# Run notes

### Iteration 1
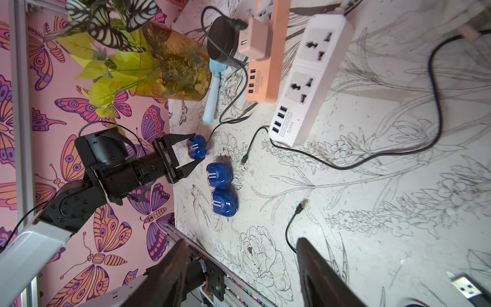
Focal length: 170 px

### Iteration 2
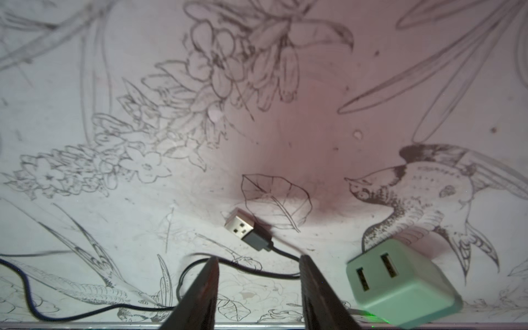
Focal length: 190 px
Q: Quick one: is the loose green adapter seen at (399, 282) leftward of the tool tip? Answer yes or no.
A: no
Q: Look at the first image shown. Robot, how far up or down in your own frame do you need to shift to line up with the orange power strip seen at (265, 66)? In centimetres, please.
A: 7.7 centimeters up
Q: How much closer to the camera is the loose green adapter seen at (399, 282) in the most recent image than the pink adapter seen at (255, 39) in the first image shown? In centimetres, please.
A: 14.0 centimeters
